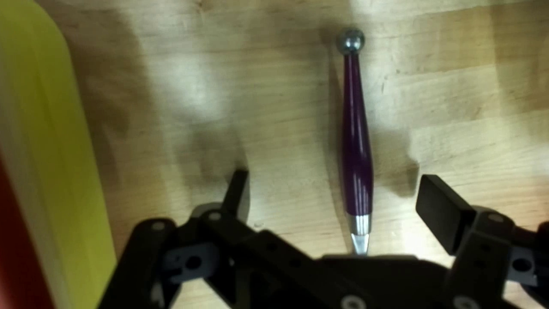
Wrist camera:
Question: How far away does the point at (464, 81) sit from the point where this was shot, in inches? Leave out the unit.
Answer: 5.7

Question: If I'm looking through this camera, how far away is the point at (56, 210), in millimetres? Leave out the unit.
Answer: 99

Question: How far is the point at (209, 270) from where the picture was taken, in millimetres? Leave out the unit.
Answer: 116

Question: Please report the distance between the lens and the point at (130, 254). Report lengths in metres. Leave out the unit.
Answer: 0.093

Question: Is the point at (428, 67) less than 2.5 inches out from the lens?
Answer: no

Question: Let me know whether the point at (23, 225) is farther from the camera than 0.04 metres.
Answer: yes

